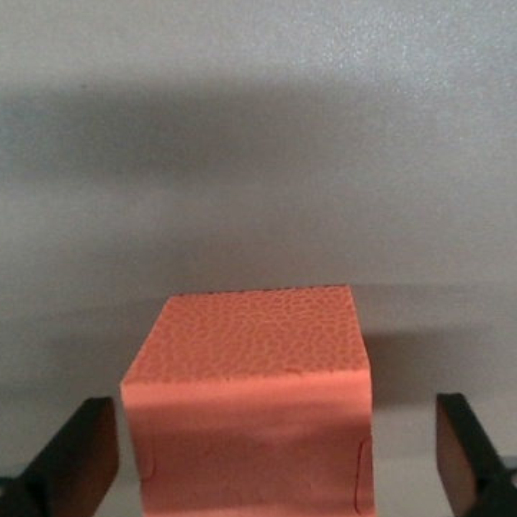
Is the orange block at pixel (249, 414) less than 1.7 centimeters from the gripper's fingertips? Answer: No
